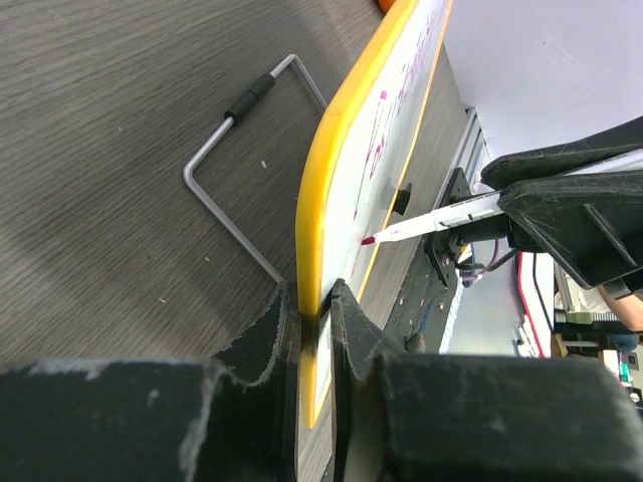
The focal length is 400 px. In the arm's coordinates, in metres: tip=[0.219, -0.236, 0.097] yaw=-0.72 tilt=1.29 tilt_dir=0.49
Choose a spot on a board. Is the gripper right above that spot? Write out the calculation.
Board: at (332, 201)
Going straight down, the gripper lands at: (183, 304)
Error right in the image ≈ -0.046 m, after correcting for the viewing angle (in raw pixels, the point is right of the landing spot)
Error up in the image ≈ 0.013 m
Image right, in the arm's axes = (cos(yaw), sin(yaw)) = (cos(-0.72), sin(-0.72)) = (0.752, -0.659)
Image up, in the arm's axes = (-sin(yaw), cos(yaw)) = (0.659, 0.752)
Move = error right × image right + error up × image up = -0.046 × (0.752, -0.659) + 0.013 × (0.659, 0.752) = (-0.026, 0.040) m
New position = tip + move = (0.219, -0.236) + (-0.026, 0.040) = (0.193, -0.196) m
Distance to move = √((-0.026)² + 0.040²) = 0.048 m
Lined up (within 0.02 m)? 0.048 ≥ 0.02, so no
